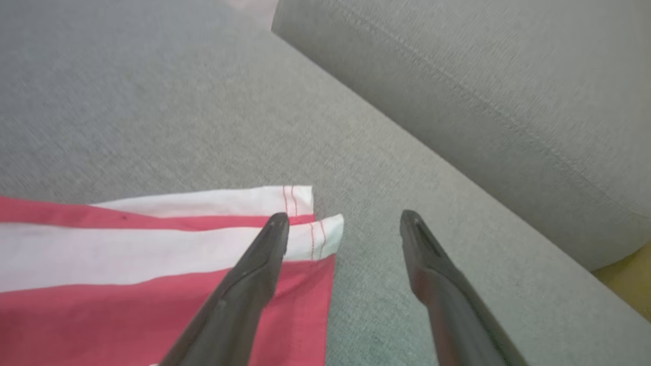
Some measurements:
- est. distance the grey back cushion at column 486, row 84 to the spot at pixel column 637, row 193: 0.202 metres
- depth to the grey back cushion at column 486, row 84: 0.287 metres
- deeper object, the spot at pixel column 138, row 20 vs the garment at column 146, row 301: The spot at pixel column 138, row 20
